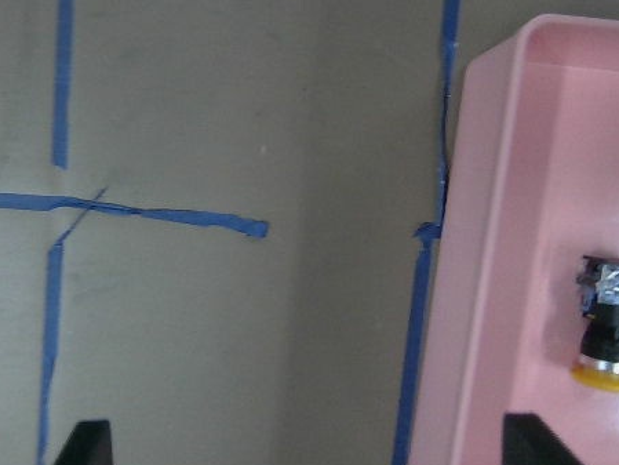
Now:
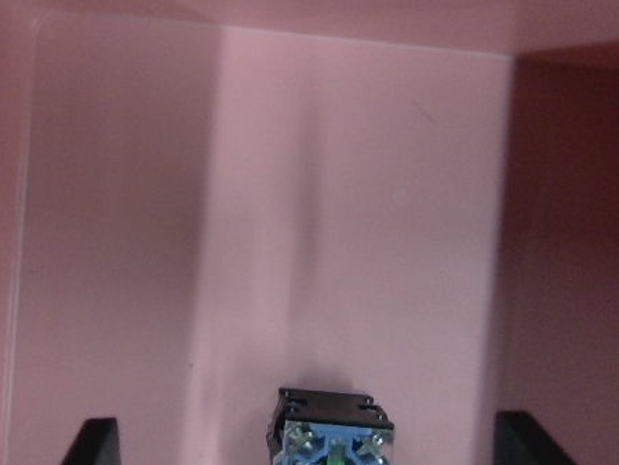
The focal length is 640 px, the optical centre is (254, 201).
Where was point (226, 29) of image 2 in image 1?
[565, 68]
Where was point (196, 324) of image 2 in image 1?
[541, 222]
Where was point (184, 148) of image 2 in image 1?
[540, 130]
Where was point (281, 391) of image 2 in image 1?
[584, 257]
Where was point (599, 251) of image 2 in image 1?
out of view
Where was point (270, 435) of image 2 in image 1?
[583, 277]
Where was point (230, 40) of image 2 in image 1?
[567, 74]
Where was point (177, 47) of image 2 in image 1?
[539, 78]
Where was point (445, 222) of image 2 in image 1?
out of view
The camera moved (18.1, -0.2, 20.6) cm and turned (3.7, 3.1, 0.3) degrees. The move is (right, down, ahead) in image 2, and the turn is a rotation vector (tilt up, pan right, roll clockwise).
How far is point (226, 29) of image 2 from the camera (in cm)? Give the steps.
In image 1: (565, 68)
Lens distortion: small
Without the rotation = (565, 68) rotated by (-3.7, -3.1, -0.3) degrees = (520, 112)
Shift in x = 520 − 226 = 294 px
Pixels from centre = 520 − 254 = 266 px
Depth = (focal length × move right − pixels from centre × move ahead) ÷ shift = (640 × 18.1 − 266 × 20.6) ÷ 294 = (11584 − 5479.6) ÷ 294 = 6104.4 ÷ 294 = 20.8 cm
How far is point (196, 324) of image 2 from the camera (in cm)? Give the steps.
In image 1: (541, 222)
Lens distortion: small
Without the rotation = (541, 222) rotated by (-3.7, -3.1, -0.3) degrees = (502, 261)
Shift in x = 502 − 196 = 306 px
Pixels from centre = 502 − 254 = 248 px
Depth = (focal length × move right − pixels from centre × move ahead) ÷ shift = (640 × 18.1 − 248 × 20.6) ÷ 306 = (11584 − 5108.8) ÷ 306 = 6475.2 ÷ 306 = 21.2 cm
